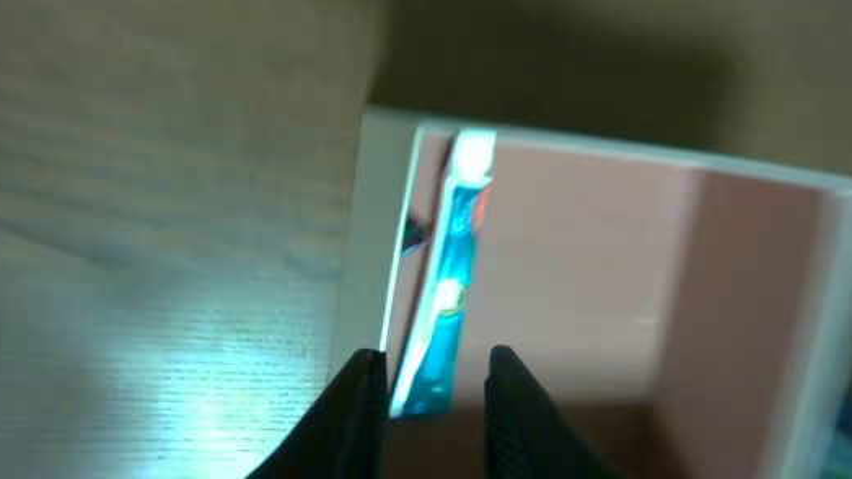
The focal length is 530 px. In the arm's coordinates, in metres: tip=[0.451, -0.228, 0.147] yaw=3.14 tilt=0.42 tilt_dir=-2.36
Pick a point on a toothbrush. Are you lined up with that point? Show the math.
Toothbrush: pixel (421, 396)
Where the gripper would land: (317, 206)
Offset right in the picture ≈ 0.046 m
Offset up in the picture ≈ -0.095 m
Picture right, in the arm's axes = (cos(yaw), sin(yaw)) = (cos(3.14), sin(3.14)) = (-1.000, 0.002)
Picture up, in the arm's axes = (-sin(yaw), cos(yaw)) = (-0.002, -1.000)
Move = offset right · picture right + offset up · picture up = 0.046 · (-1.000, 0.002) + (-0.095) · (-0.002, -1.000) = (-0.046, 0.095) m
Target = tip + move = (0.451, -0.228) + (-0.046, 0.095) = (0.405, -0.133) m
Distance to move = √((-0.046)² + 0.095²) = 0.106 m
Lined up (within 0.02 m)? 0.106 ≥ 0.02, so no
